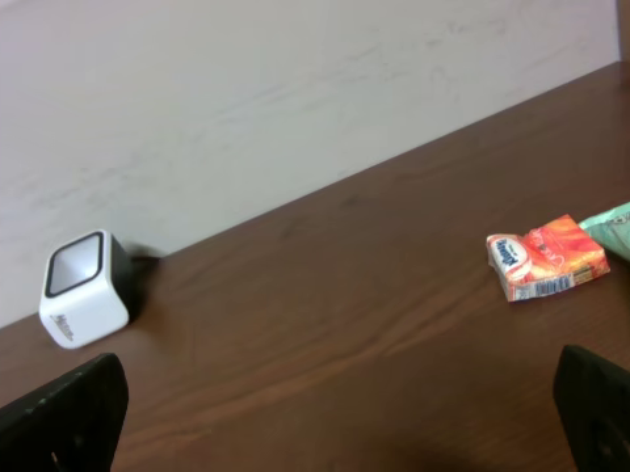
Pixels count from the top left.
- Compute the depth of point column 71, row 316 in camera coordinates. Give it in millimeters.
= 471
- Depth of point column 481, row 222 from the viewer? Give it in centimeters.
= 42.1
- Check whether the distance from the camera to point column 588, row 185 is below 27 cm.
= No
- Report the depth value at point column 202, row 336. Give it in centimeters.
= 43.6
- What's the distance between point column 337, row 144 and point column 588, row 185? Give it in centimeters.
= 32.7
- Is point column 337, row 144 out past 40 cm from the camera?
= Yes
